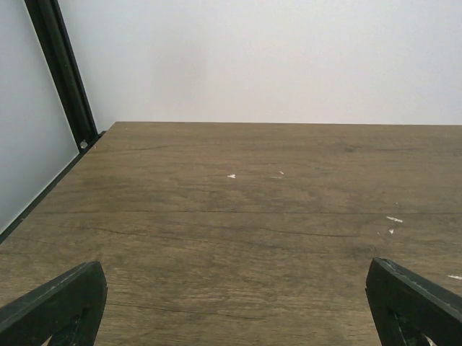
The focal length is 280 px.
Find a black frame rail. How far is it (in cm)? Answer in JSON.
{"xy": [45, 14], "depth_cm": 38.3}
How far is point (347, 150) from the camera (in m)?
0.41
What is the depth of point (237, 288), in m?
0.22
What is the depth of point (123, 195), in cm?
32.4
